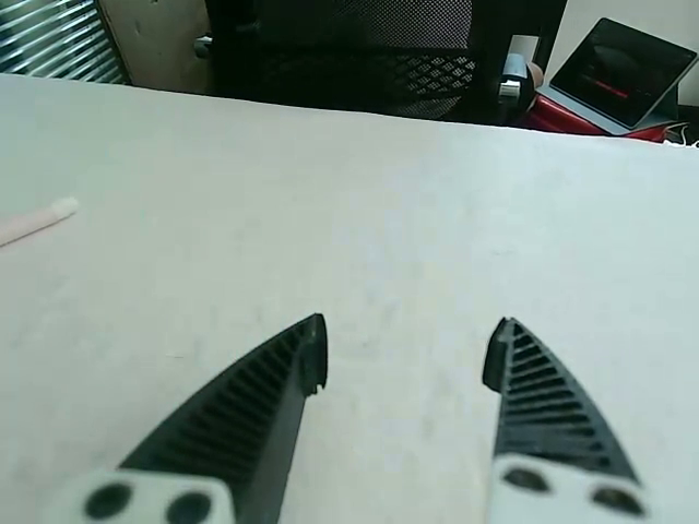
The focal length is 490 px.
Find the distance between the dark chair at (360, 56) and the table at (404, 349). I'd say 19.5 inches.
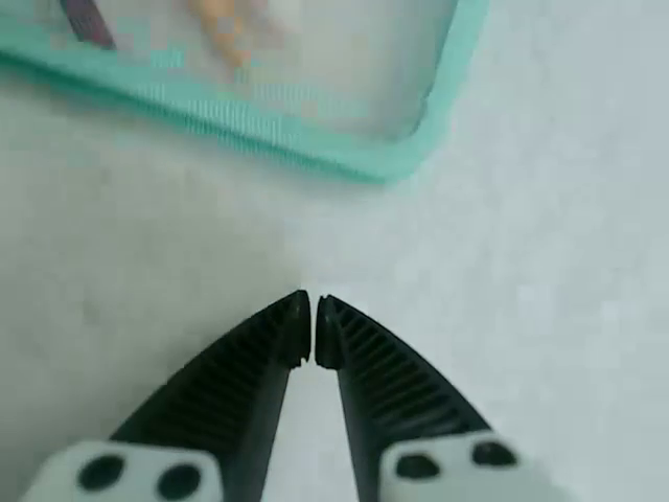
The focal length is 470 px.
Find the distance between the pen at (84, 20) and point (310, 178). I'd say 3.5 inches.
